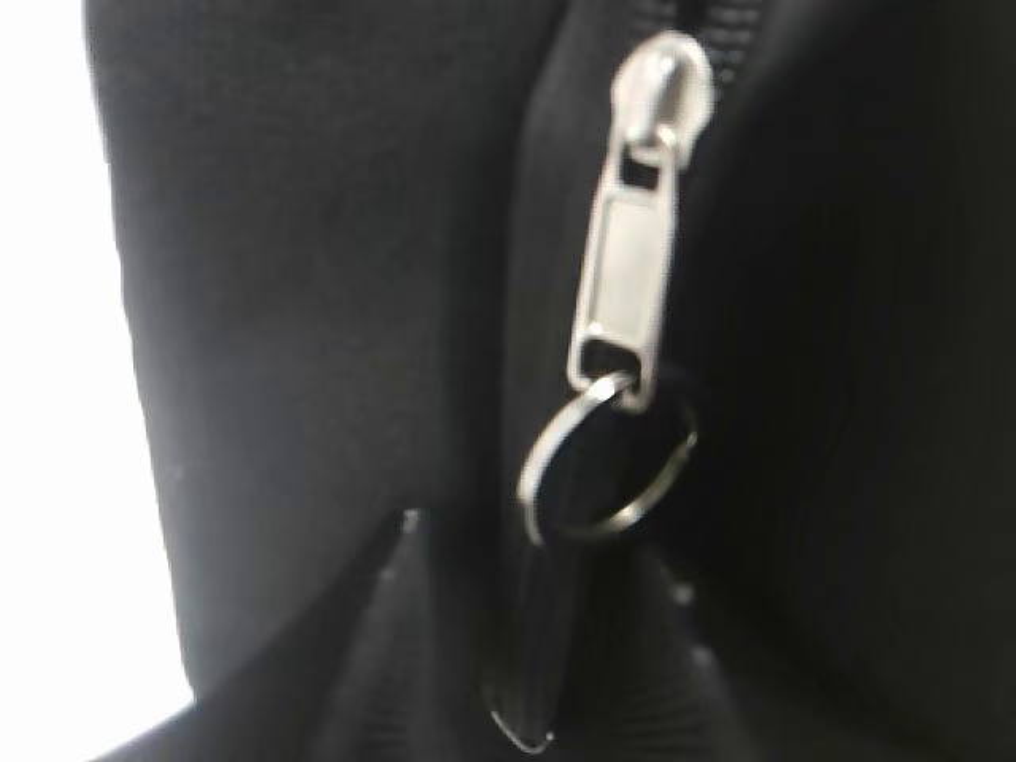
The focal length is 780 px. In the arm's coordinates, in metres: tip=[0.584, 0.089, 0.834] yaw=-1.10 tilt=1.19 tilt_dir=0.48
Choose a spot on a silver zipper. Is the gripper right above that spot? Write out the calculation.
Silver zipper: pixel (635, 238)
Going straight down, the gripper lands at: (526, 570)
Gap right in the picture ≈ 0.013 m
Gap up in the picture ≈ 0.012 m
Picture right, in the arm's axes = (cos(yaw), sin(yaw)) = (cos(-1.10), sin(-1.10)) = (0.454, -0.891)
Picture up, in the arm's axes = (-sin(yaw), cos(yaw)) = (0.891, 0.454)
Move = gap right * picture right + gap up * picture up = 0.013 * (0.454, -0.891) + 0.012 * (0.891, 0.454) = (0.017, -0.006) m
New position = tip + move = (0.584, 0.089) + (0.017, -0.006) = (0.601, 0.083) m
Length of the move = sqrt(0.017^2 + (-0.006)^2) = 0.018 m
Lined up (within 0.02 m)? 0.018 < 0.02, so yes
